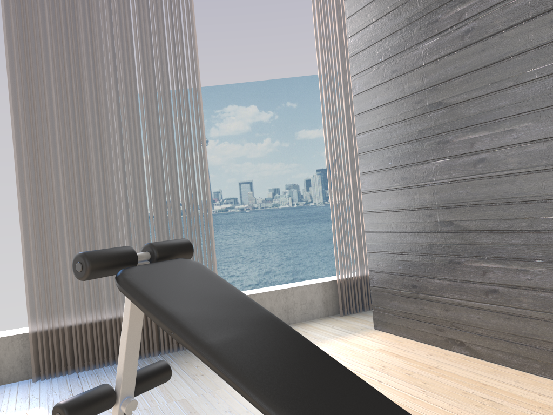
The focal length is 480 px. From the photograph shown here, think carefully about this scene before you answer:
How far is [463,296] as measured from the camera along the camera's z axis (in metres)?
2.42

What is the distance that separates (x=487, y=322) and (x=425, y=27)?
1527 mm

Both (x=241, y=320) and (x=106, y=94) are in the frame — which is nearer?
(x=241, y=320)

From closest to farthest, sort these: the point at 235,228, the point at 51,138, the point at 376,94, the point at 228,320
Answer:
the point at 228,320, the point at 51,138, the point at 376,94, the point at 235,228

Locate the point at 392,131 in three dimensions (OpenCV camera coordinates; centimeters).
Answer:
(68, -44, 280)

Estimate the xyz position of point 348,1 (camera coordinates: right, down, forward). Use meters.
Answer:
(0.46, -1.32, 3.09)

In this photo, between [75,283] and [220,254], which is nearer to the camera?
[75,283]

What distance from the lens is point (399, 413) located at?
122 cm

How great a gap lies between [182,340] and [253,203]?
31323mm

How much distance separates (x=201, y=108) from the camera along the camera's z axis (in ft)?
10.3

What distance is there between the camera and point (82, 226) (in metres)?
2.80

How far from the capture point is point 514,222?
213cm

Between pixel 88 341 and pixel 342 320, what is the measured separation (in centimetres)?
169

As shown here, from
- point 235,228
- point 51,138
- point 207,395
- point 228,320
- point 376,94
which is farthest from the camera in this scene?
point 235,228

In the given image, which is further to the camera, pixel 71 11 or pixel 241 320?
pixel 71 11

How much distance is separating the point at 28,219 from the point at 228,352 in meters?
1.95

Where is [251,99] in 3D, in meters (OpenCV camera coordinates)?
(-1.71, -7.32, 32.55)

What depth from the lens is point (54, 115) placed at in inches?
108

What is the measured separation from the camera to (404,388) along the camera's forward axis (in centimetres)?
208

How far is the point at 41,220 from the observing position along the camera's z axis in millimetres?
2697

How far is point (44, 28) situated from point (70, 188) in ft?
3.07

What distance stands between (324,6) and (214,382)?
2.76m

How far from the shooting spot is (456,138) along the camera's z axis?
2.39m
